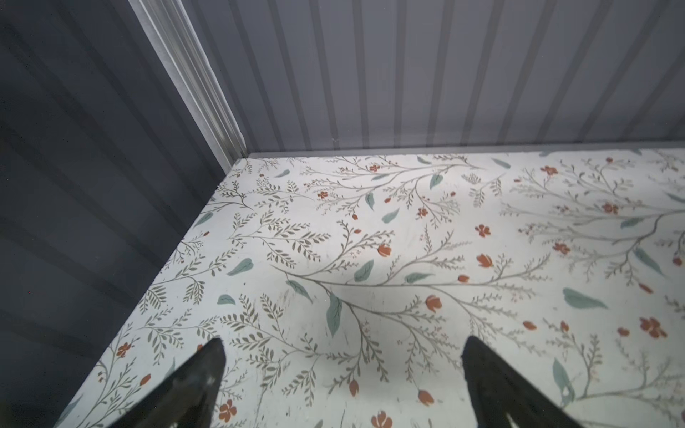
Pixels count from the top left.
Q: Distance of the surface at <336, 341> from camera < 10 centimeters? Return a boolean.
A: false
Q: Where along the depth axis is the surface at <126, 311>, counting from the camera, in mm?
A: about 311 millimeters
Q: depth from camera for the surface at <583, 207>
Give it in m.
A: about 0.279 meters
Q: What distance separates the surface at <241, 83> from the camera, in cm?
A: about 40.9 centimeters
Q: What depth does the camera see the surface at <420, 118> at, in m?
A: about 0.397 meters
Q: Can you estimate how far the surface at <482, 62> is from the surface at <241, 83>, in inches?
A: about 14.7 inches
